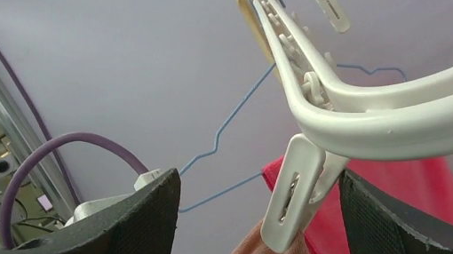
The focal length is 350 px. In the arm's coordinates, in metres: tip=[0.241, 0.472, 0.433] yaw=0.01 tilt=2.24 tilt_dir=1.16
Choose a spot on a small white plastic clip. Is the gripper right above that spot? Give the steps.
Small white plastic clip: pixel (292, 194)
Spot straight below the gripper: (278, 211)
Error right in the picture ≈ 0.010 m
Error up in the picture ≈ -0.005 m (as if seen from straight overhead; perspective puts the point's pixel above the landing spot)
Picture right, in the arm's axes = (cos(yaw), sin(yaw)) = (cos(0.01), sin(0.01)) = (1.000, 0.010)
Picture up, in the arm's axes = (-sin(yaw), cos(yaw)) = (-0.010, 1.000)
Move = error right × picture right + error up × picture up = 0.010 × (1.000, 0.010) + (-0.005) × (-0.010, 1.000) = (0.010, -0.005) m
New position = tip + move = (0.241, 0.472) + (0.010, -0.005) = (0.251, 0.467) m
Distance to move = √(0.010² + (-0.005)²) = 0.011 m
Lined up (within 0.02 m)? 0.011 < 0.02, so yes
